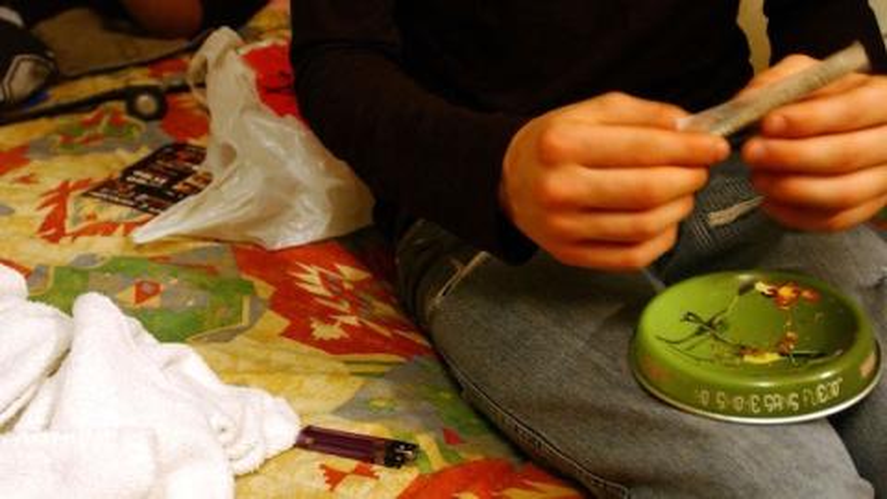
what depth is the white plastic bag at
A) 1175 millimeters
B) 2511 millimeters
A) 1175 millimeters
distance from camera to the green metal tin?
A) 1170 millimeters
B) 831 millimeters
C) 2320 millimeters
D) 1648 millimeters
B) 831 millimeters
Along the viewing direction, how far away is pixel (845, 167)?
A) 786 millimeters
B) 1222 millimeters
A) 786 millimeters
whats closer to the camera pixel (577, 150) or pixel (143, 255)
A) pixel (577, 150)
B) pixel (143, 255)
A) pixel (577, 150)
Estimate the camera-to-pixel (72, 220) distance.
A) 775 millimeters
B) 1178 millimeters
B) 1178 millimeters
